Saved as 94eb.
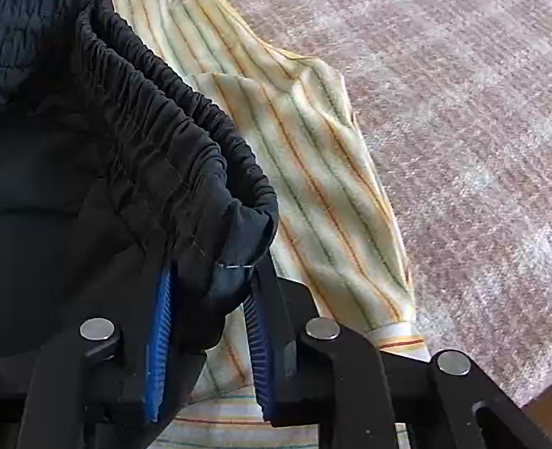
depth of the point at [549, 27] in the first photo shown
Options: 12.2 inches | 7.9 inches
7.9 inches

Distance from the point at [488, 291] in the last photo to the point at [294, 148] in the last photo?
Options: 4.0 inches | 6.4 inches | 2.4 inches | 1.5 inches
4.0 inches

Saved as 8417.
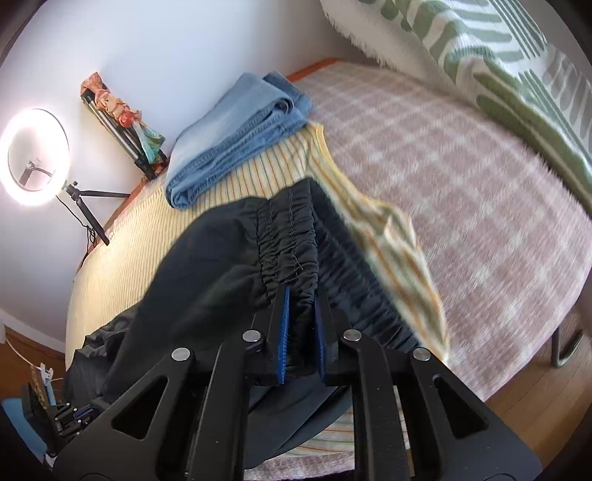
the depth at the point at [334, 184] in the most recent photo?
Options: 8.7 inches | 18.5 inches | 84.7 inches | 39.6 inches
8.7 inches

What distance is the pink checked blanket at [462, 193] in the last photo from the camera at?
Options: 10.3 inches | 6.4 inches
6.4 inches

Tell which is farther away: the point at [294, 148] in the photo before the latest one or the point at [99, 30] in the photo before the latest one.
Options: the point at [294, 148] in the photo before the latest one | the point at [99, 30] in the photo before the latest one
the point at [294, 148] in the photo before the latest one

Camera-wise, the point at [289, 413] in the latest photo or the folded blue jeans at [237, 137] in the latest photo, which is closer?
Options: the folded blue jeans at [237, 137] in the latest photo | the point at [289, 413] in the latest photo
the point at [289, 413] in the latest photo

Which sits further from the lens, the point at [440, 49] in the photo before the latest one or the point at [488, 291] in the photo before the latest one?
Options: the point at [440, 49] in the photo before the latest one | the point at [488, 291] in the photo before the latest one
the point at [440, 49] in the photo before the latest one

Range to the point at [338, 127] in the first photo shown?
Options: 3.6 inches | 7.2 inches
7.2 inches

